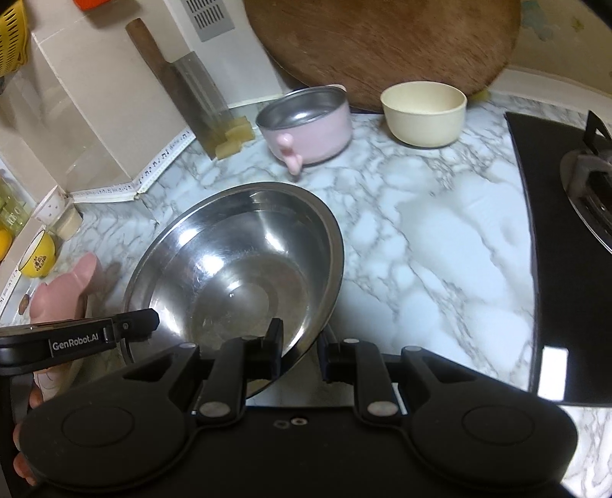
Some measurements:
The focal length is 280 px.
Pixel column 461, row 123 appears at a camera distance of 28.1 centimeters.
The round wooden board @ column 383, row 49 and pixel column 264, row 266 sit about 34.0 centimeters from each other.
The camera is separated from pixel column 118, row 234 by 45.4 centimeters.
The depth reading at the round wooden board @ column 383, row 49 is 30.2 centimeters.
